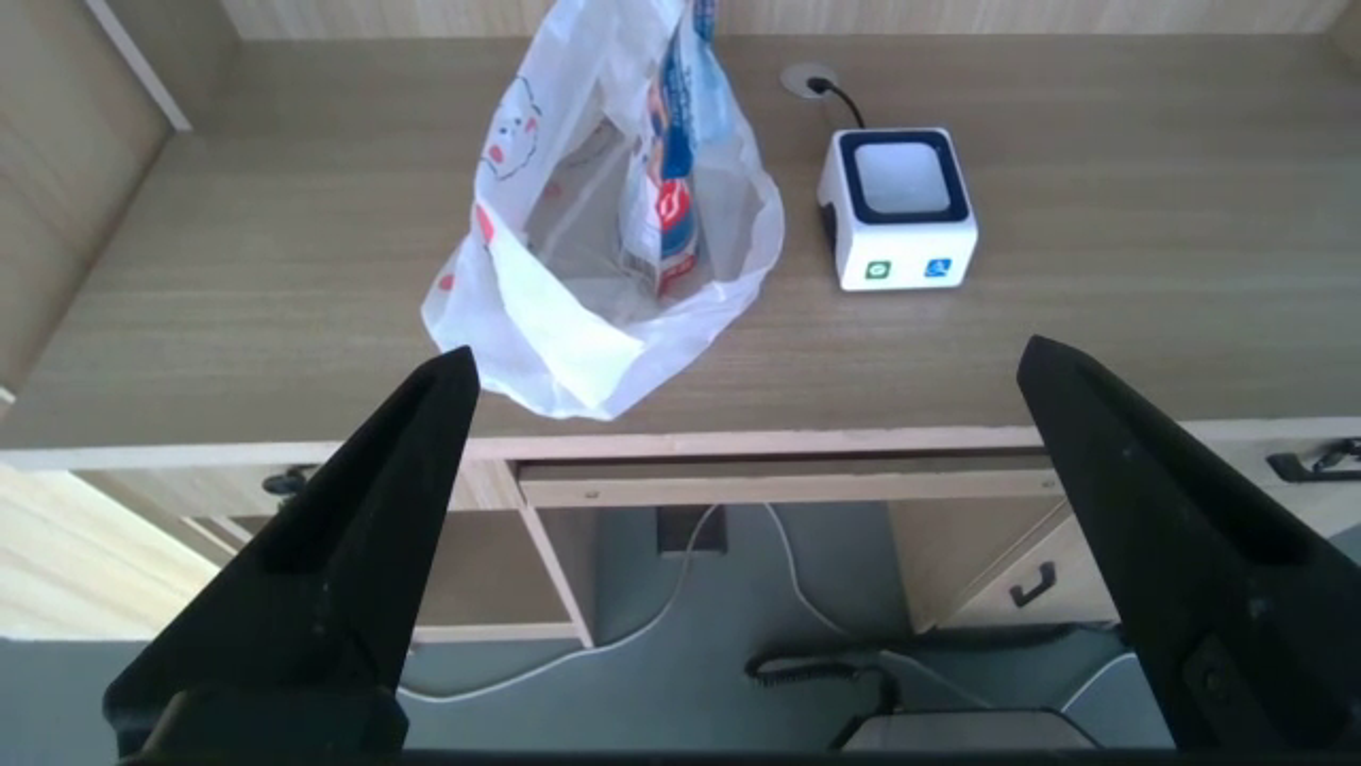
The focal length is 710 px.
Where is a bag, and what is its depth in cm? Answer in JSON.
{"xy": [575, 320], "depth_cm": 38.7}
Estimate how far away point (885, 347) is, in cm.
47.7
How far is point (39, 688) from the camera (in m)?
1.04
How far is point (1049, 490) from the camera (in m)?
0.56
